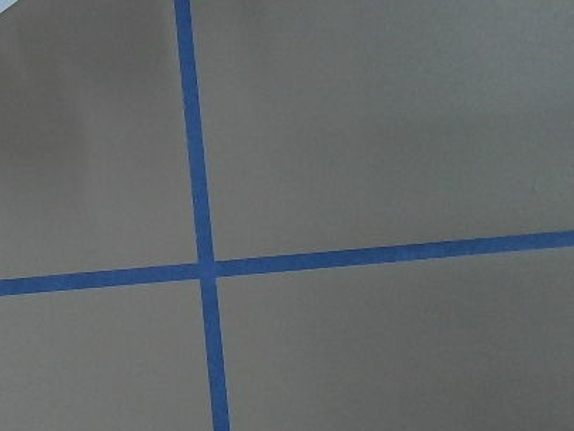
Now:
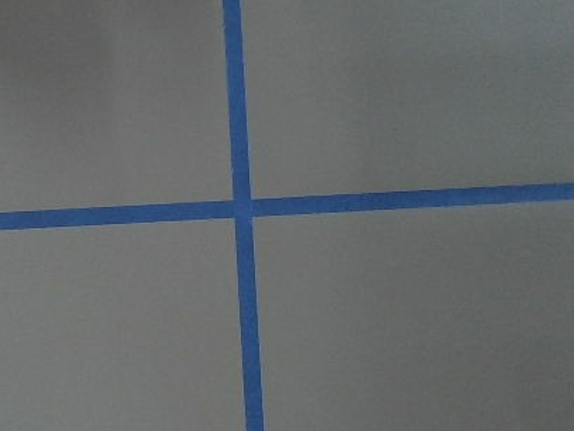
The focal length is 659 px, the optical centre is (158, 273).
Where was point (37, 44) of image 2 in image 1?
[16, 128]
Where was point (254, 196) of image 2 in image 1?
[217, 258]
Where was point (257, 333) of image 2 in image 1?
[224, 384]
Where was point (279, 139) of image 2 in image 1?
[238, 206]
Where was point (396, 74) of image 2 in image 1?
[340, 144]
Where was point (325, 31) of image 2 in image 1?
[275, 108]
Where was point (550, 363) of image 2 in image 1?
[497, 403]
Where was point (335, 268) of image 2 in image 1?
[293, 322]
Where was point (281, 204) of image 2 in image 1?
[242, 265]
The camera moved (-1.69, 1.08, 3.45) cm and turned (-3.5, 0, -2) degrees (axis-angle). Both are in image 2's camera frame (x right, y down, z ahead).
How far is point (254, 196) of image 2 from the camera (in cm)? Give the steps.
Same point in image 1: (217, 258)
Lens distortion: small
With the camera's turn undone = (217, 258) rotated by (3.5, 0, 2) degrees = (218, 220)
Disparity in x = 218 - 254 = -36 px
Pixels from centre = 218 - 158 = 60 px
Depth = (focal length × move right - pixels from centre × move ahead) / disparity = (659 × (-1.69) - 60 × 3.45) / (-36) = (-1113.71 - 207) / (-36) = -1320.71 / (-36) = 36.7 cm
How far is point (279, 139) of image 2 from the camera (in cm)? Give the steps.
Same point in image 1: (238, 206)
Lens distortion: small
With the camera's turn undone = (238, 206) rotated by (3.5, 0, 2) degrees = (242, 168)
Disparity in x = 242 - 279 = -37 px
Pixels from centre = 242 - 158 = 84 px
Depth = (focal length × move right - pixels from centre × move ahead) / disparity = (659 × (-1.69) - 84 × 3.45) / (-37) = (-1113.71 - 289.8) / (-37) = -1403.51 / (-37) = 37.9 cm
